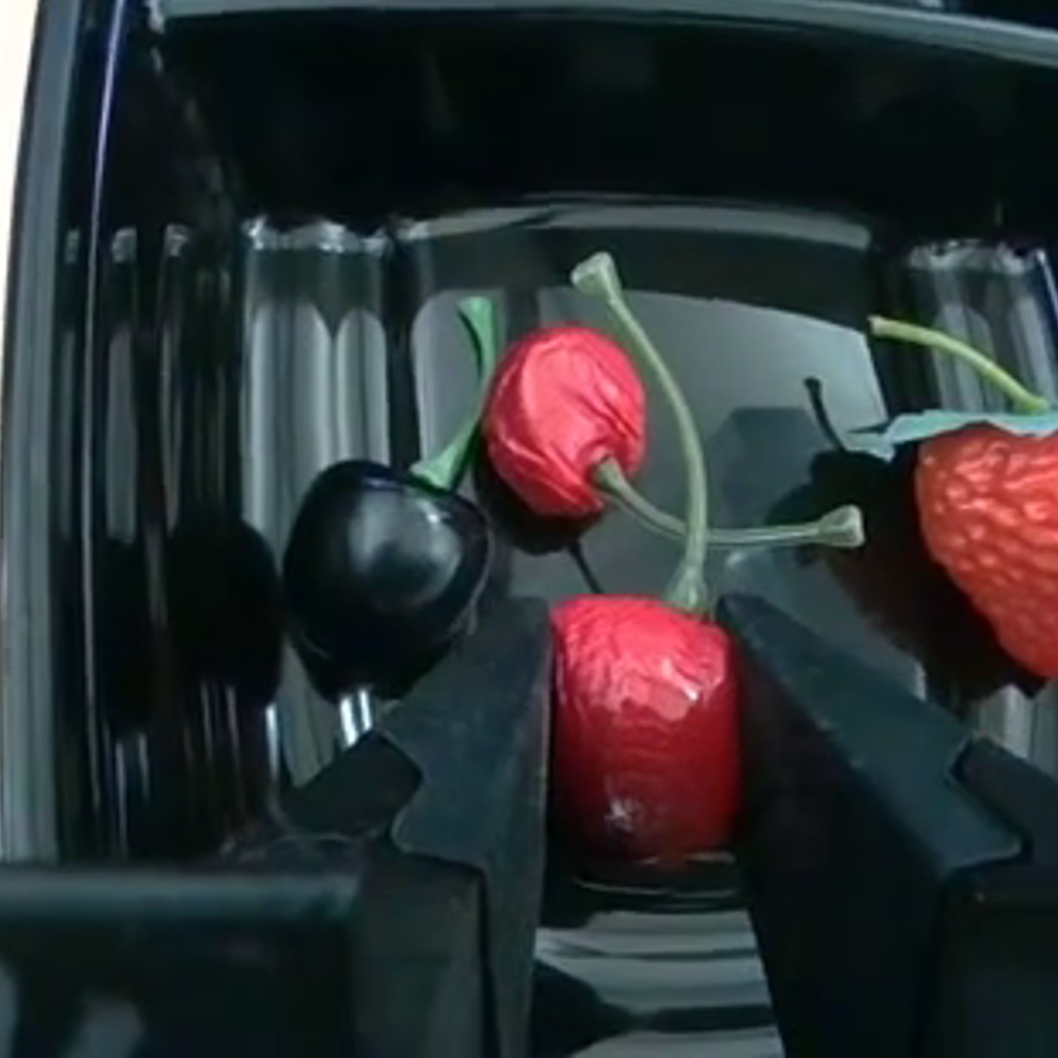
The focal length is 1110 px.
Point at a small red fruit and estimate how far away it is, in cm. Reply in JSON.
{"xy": [643, 786], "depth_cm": 8.6}
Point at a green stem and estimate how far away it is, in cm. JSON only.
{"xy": [438, 472], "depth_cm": 14.5}
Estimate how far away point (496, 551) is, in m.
0.143
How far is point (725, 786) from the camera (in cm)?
8.6
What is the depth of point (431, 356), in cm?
15.6
